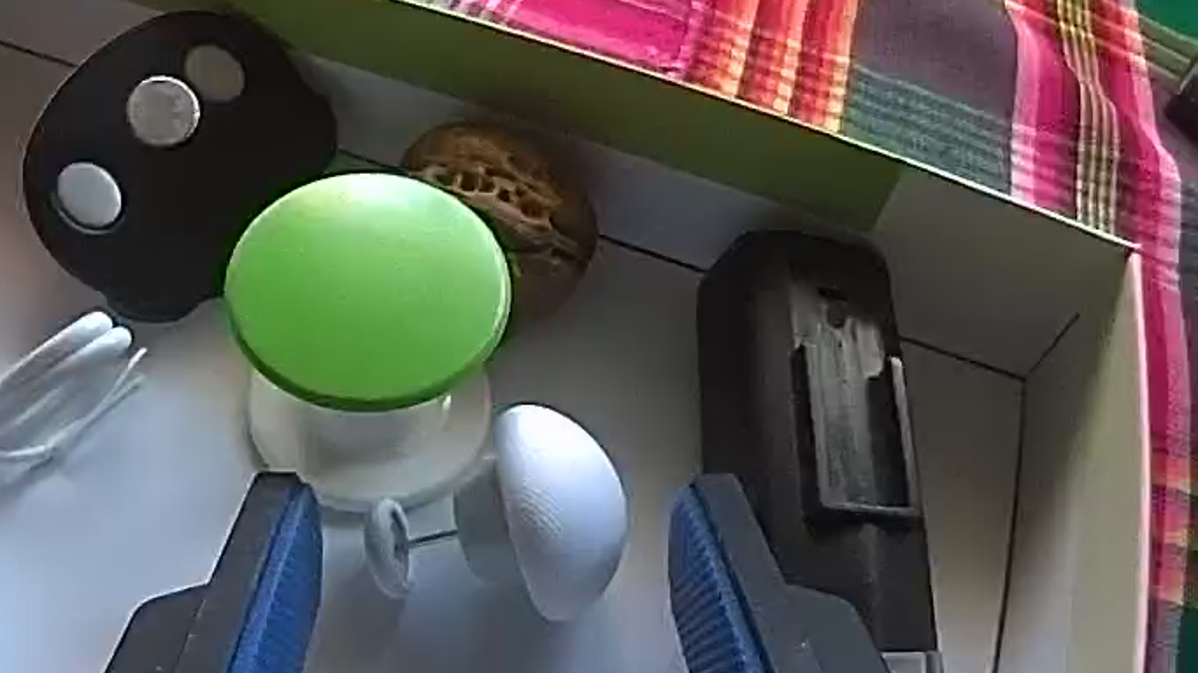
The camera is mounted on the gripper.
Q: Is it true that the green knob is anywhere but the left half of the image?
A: no
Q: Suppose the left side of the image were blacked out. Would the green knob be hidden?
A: yes
